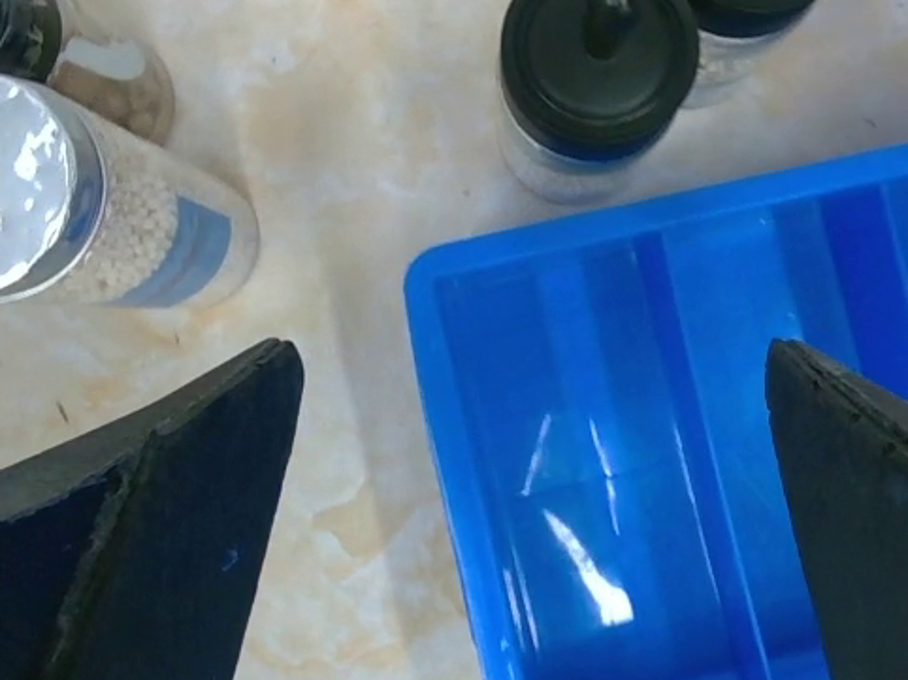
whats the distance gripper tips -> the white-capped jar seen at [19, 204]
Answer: roughly 13.8 cm
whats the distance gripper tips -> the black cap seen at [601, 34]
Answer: roughly 11.3 cm
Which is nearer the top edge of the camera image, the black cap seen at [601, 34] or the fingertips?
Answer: the black cap seen at [601, 34]
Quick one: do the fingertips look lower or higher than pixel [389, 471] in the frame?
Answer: higher
